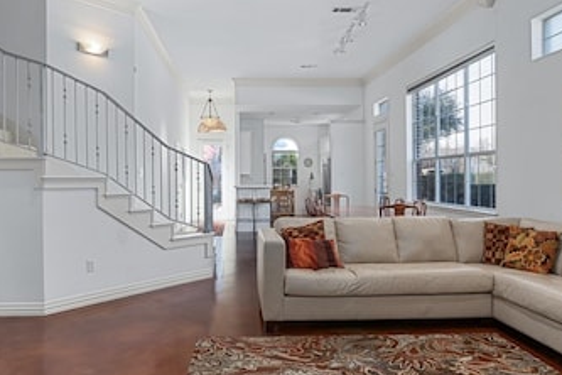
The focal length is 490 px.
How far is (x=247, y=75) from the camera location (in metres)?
9.63

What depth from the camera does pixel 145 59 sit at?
21.9 feet

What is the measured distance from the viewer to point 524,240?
4.20 meters

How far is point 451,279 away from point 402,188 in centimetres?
419

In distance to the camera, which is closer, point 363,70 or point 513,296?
point 513,296

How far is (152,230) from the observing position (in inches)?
209

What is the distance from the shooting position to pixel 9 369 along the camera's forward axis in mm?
3209

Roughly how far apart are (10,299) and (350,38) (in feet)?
17.6

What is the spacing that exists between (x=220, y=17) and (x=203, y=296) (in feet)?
11.4

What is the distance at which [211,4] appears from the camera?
5.74 meters

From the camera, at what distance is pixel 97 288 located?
15.9 feet

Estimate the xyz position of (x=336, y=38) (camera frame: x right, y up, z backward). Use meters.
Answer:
(0.81, 2.22, -7.21)

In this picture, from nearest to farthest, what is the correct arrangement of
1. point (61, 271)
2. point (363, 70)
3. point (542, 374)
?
1. point (542, 374)
2. point (61, 271)
3. point (363, 70)

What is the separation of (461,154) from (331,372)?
160 inches

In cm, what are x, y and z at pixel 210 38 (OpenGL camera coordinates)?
(-105, 220, -708)

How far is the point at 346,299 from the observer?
4.03m

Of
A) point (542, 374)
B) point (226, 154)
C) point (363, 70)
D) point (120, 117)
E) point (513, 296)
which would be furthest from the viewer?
point (226, 154)

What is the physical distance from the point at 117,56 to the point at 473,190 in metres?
4.64

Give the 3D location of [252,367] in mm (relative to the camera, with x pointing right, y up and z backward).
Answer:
(-191, -1158, -3227)

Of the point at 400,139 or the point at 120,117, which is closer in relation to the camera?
the point at 120,117

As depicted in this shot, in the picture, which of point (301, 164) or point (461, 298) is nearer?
point (461, 298)

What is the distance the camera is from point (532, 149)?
473cm

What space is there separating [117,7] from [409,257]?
4369 mm
